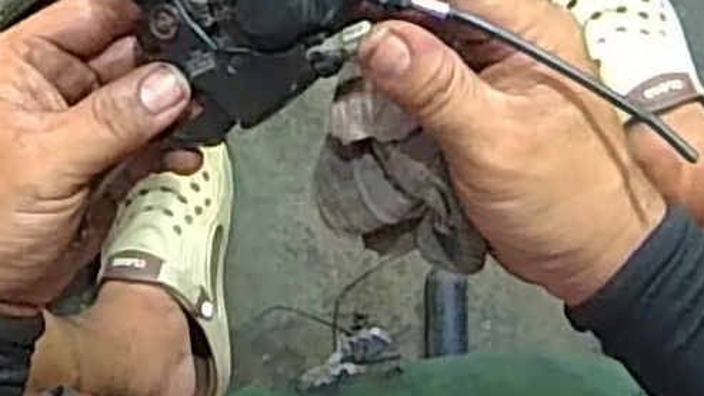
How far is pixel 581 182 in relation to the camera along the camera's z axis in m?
0.350

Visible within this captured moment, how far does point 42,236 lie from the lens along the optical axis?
1.181 ft

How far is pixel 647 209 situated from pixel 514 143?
0.196 feet

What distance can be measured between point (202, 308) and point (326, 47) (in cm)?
56.9

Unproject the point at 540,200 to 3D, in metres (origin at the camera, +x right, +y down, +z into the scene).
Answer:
(0.066, 0.001, 0.350)

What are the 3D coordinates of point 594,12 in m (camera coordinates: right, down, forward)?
(0.204, -0.156, 0.840)

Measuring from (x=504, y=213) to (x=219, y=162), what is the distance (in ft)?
1.896

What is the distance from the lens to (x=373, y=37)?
33.5 cm

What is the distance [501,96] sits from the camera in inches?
13.71

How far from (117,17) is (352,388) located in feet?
1.103

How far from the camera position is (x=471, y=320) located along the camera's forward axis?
92.8cm

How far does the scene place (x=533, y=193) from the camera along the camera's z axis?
13.75 inches

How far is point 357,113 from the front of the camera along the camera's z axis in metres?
0.381

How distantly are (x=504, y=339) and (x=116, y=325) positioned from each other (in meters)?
0.357

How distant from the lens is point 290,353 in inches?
37.42

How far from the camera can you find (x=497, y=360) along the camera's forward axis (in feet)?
2.062

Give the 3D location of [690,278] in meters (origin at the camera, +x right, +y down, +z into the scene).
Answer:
(0.122, 0.029, 0.363)
